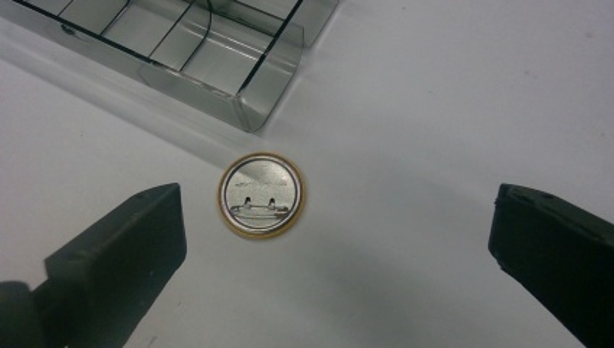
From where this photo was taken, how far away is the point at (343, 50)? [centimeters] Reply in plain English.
Depth: 18.8 centimeters.
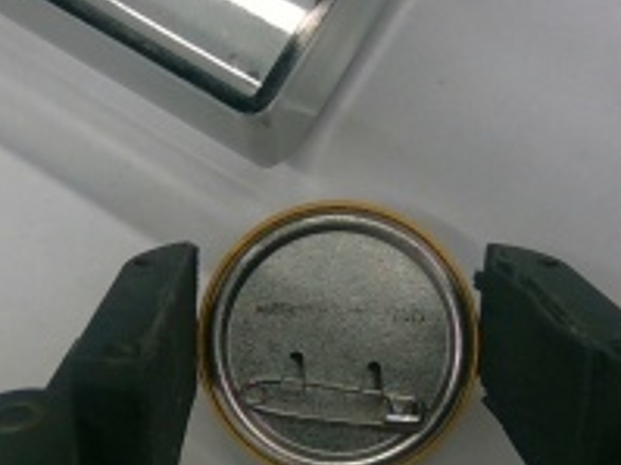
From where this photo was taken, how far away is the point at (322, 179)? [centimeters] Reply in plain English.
Depth: 12.5 centimeters.
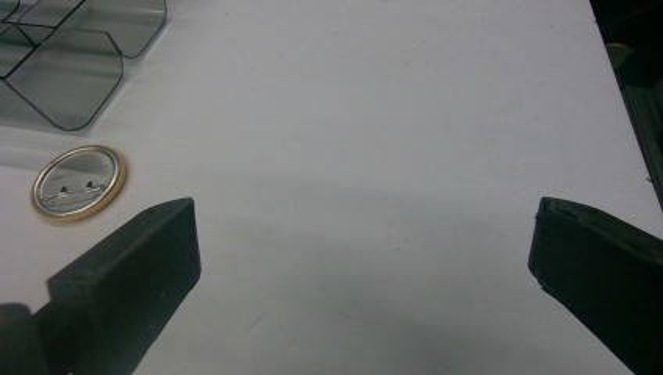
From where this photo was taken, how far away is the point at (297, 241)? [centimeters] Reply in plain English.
Depth: 14.9 centimeters.
